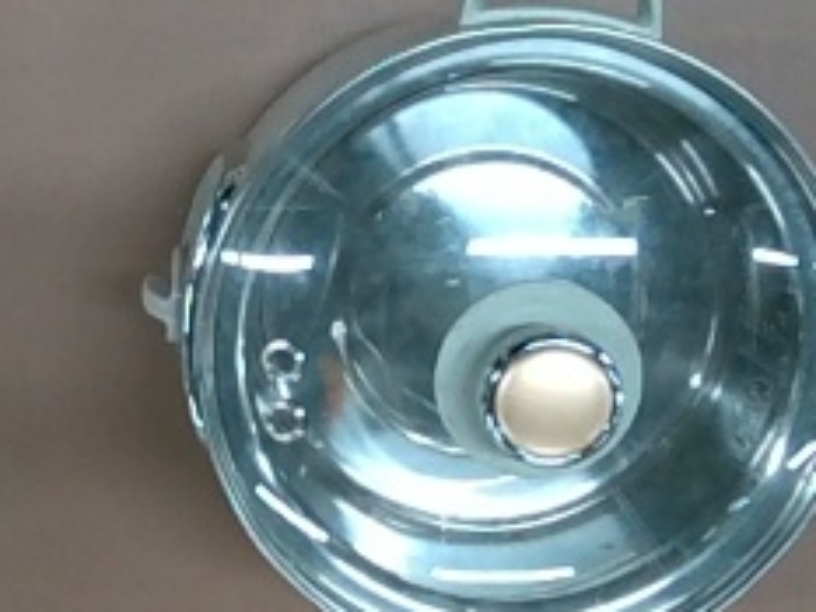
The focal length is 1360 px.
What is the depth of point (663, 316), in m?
0.561
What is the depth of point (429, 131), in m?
0.571
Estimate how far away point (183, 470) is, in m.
0.637
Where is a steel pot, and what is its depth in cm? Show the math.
Location: (506, 309)
Endpoints: (252, 538), (787, 137)
Apparent size = √((787 − 252)² + (538 − 137)²) = 669 px
Actual size ≈ 24.1 cm
Depth = focal length × actual size / apparent size = 1360 × 24.1 / 669 = 49.0 cm
